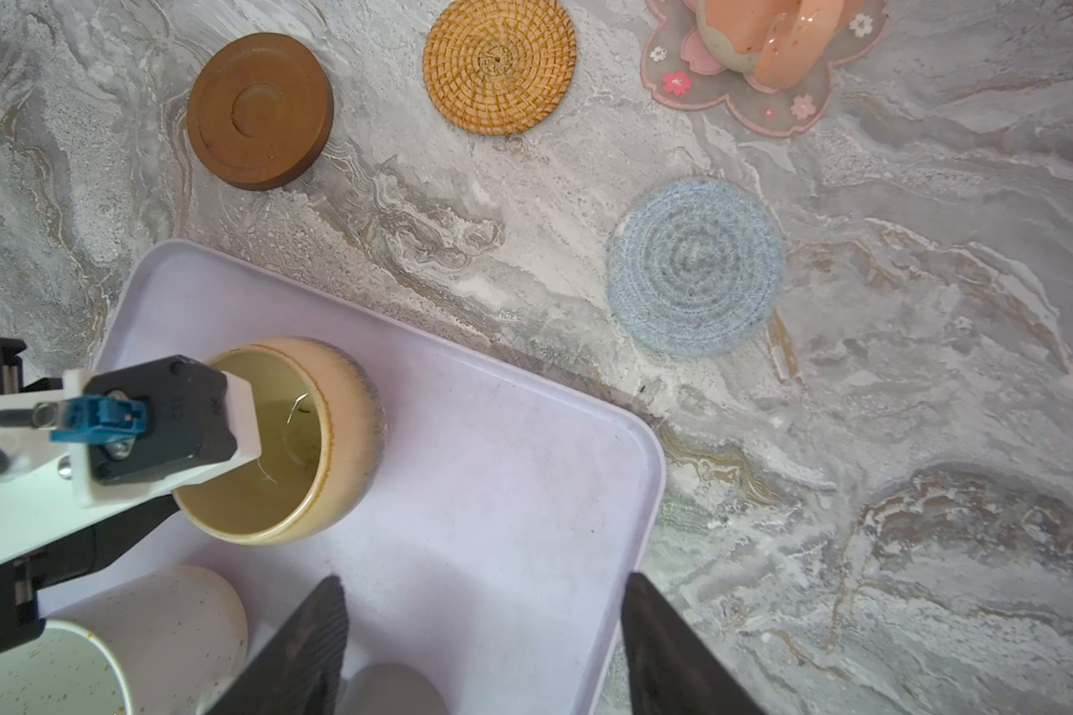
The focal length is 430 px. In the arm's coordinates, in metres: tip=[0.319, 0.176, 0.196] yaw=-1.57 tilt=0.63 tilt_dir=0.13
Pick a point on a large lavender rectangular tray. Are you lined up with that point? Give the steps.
Large lavender rectangular tray: pixel (494, 485)
Spot straight below the gripper: (507, 491)
Offset right in the image ≈ -0.008 m
Offset up in the image ≈ 0.004 m
Image right, in the arm's axes = (cos(yaw), sin(yaw)) = (cos(-1.57), sin(-1.57)) = (0.001, -1.000)
Image up, in the arm's axes = (-sin(yaw), cos(yaw)) = (1.000, 0.001)
Move = offset right * image right + offset up * image up = -0.008 * (0.001, -1.000) + 0.004 * (1.000, 0.001) = (0.004, 0.008) m
Target = tip + move = (0.319, 0.176) + (0.004, 0.008) = (0.323, 0.184) m
Distance to move = sqrt(0.004^2 + 0.008^2) = 0.009 m
Lined up (within 0.02 m)? 0.009 < 0.02, so yes
